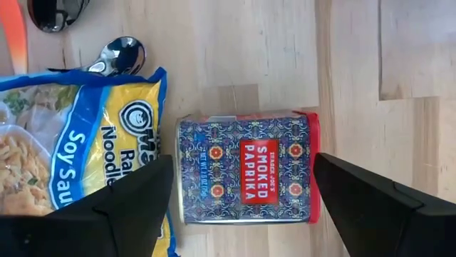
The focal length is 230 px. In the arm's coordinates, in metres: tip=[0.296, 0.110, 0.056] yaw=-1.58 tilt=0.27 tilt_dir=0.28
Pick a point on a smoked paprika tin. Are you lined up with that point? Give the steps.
Smoked paprika tin: pixel (245, 169)
Spot straight below the gripper: (248, 159)
Gap right in the image ≈ -0.002 m
Gap up in the image ≈ -0.005 m
Image right, in the arm's axes = (cos(yaw), sin(yaw)) = (cos(-1.58), sin(-1.58)) = (-0.009, -1.000)
Image up, in the arm's axes = (-sin(yaw), cos(yaw)) = (1.000, -0.009)
Move = gap right × image right + gap up × image up = -0.002 × (-0.009, -1.000) + (-0.005) × (1.000, -0.009) = (-0.005, 0.002) m
Goal = tip + move = (0.296, 0.110) + (-0.005, 0.002) = (0.291, 0.112) m
Distance to move = √((-0.005)² + 0.002²) = 0.005 m
Lined up (within 0.02 m)? 0.005 < 0.02, so yes
